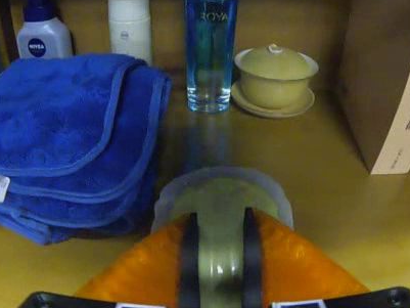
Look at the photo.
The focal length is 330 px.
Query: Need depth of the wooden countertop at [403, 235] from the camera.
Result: The depth is 21.5 centimeters.
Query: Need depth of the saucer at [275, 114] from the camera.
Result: The depth is 33.2 centimeters.
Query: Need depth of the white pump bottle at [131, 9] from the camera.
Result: The depth is 30.5 centimeters.
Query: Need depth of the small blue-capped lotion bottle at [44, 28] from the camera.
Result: The depth is 31.8 centimeters.
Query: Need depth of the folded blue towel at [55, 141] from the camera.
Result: The depth is 20.5 centimeters.
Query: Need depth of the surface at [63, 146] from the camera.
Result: The depth is 20.4 centimeters.
